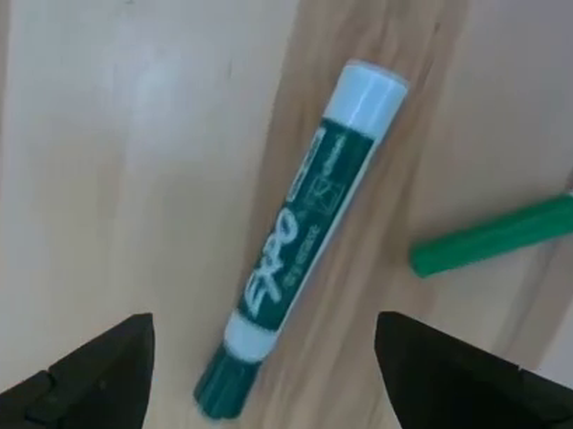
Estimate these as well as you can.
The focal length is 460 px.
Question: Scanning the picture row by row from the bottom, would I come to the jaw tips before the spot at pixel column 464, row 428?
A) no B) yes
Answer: A

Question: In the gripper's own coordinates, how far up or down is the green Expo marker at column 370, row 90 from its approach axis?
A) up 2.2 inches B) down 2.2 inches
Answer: A

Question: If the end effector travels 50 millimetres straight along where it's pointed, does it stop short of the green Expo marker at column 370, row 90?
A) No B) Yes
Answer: A

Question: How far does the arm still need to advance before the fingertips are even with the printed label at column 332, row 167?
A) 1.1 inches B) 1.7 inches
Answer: A

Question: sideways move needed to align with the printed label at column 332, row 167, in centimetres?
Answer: Right 1.8 centimetres

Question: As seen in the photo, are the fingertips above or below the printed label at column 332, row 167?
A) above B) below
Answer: B

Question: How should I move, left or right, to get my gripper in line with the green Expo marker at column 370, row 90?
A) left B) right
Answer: B

